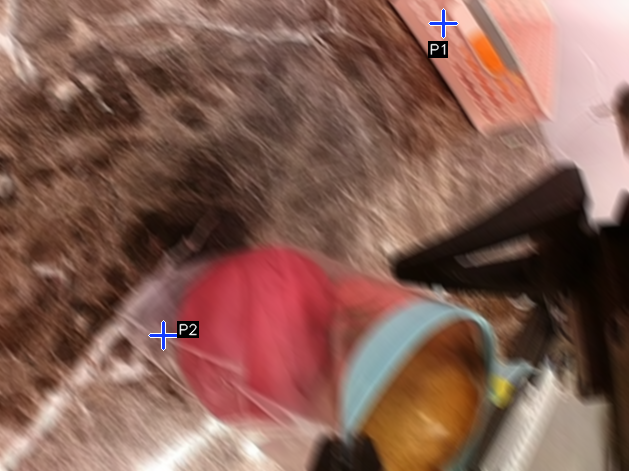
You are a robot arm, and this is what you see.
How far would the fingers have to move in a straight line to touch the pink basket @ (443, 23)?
37.1 cm away.
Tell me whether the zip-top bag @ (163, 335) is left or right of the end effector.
Pretty sure it's left.
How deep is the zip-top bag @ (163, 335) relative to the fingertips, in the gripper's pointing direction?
That'd be 8.4 cm.
